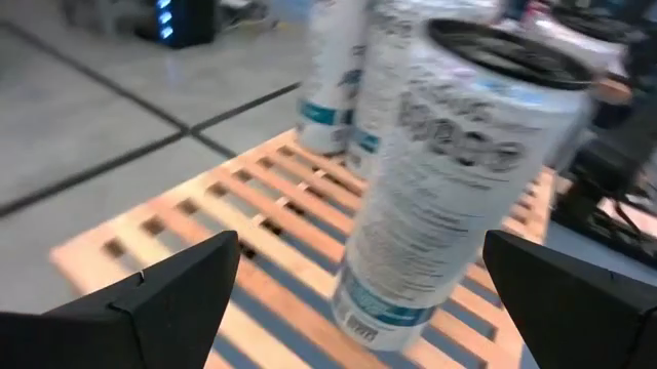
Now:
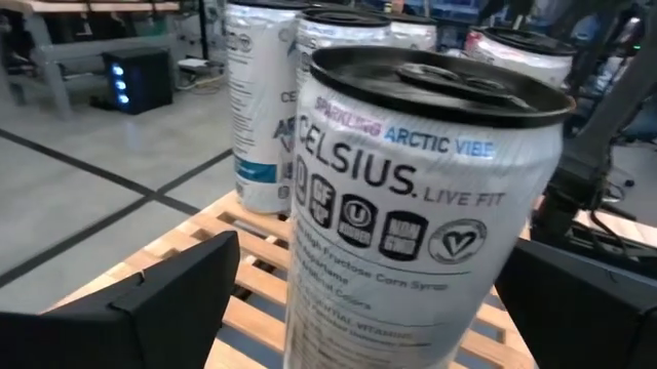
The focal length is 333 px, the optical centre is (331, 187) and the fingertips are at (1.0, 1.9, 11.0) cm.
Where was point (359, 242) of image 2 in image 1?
[441, 153]
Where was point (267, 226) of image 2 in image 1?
[319, 162]
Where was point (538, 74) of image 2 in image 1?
[586, 56]
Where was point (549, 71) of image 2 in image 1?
[601, 56]
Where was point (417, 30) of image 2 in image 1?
[485, 2]
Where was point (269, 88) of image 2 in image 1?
[342, 41]
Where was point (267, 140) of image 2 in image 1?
[332, 87]
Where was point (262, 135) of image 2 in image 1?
[328, 82]
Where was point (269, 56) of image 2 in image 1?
[346, 12]
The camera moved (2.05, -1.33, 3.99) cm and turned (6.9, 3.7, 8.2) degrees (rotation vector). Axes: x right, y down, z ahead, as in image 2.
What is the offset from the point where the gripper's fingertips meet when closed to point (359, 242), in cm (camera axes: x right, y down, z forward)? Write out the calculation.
Same point in image 1: (441, 153)
Lens distortion: small
Without the rotation = (441, 153) rotated by (-6.9, -3.7, -8.2) degrees = (414, 180)
Shift in y = 180 - 242 = -62 px
Pixels from centre = 180 - 187 = -7 px
Depth = (focal length * move down - pixels from centre * move ahead) / shift = (333 * (-1.33) - (-7) * 3.99) / (-62) = (-442.89 - (-27.93)) / (-62) = -414.96 / (-62) = 6.7 cm
Right of the camera = (x - centre x) * depth / focal length = (359 - 331) * 6.7 / 333 = 0.6 cm
Down from the camera = (y - centre y) * depth / focal length = (242 - 187) * 6.7 / 333 = 1.1 cm
Offset = (right, down, depth) - fingertips = (0.6, 1.1, 6.7) - (1.0, 1.9, 11.0) = (-0.4, -0.8, -4.3) cm
Would the fingertips close on that exact spot? no
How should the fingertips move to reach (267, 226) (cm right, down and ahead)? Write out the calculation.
Same point in image 1: (319, 162)
Lens distortion: small
Without the rotation = (319, 162) rotated by (-6.9, -3.7, -8.2) degrees = (297, 206)
Shift in x = 297 - 267 = 30 px
Pixels from centre = 297 - 331 = -34 px
Depth = (focal length * move right - pixels from centre * move ahead) / shift = (333 * 2.05 - (-34) * 3.99) / 30 = (682.65 - (-135.66)) / 30 = 818.31 / 30 = 27.3 cm
Right of the camera = (x - centre x) * depth / focal length = (267 - 331) * 27.3 / 333 = -5.2 cm
Down from the camera = (y - centre y) * depth / focal length = (226 - 187) * 27.3 / 333 = 3.2 cm
Offset = (right, down, depth) - fingertips = (-5.2, 3.2, 27.3) - (1.0, 1.9, 11.0) = (-6.2, 1.3, 16.3) cm
Would the fingertips close on that exact spot? no
